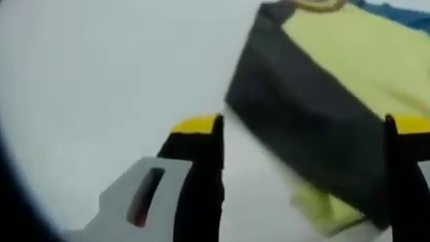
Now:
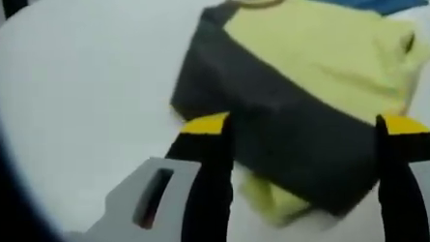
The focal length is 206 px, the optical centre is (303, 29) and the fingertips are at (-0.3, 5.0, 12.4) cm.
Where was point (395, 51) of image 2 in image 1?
out of view
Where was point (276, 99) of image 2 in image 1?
[338, 109]
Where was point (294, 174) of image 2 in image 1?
[350, 186]
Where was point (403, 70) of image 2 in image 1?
out of view
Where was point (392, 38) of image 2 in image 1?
out of view
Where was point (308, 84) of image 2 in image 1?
[367, 98]
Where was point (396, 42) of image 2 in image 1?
out of view
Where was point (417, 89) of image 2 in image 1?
out of view
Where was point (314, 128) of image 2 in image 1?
[372, 143]
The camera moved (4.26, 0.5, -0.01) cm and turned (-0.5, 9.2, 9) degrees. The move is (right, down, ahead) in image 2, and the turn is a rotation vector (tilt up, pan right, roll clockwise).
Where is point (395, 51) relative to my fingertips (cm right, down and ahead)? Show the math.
Same point in image 1: out of view, so can't triangulate
Estimated depth ≈ 25.9 cm
Right of the camera ≈ 12.6 cm
Down from the camera ≈ 3.0 cm
Offset = (right, down, depth) - fingertips = (12.6, 3.0, 25.9) - (-0.3, 5.0, 12.4) = (12.9, -2.0, 13.5) cm
Would the fingertips close on that exact spot? no
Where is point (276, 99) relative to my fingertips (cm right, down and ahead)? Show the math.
Same point in image 1: (338, 109)
Lens distortion: too large to triangulate
Estimated depth ≈ 20.0 cm
Right of the camera ≈ -2.7 cm
Down from the camera ≈ 7.1 cm
Offset = (right, down, depth) - fingertips = (-2.7, 7.1, 20.0) - (-0.3, 5.0, 12.4) = (-2.4, 2.1, 7.6) cm
Would the fingertips close on that exact spot? no
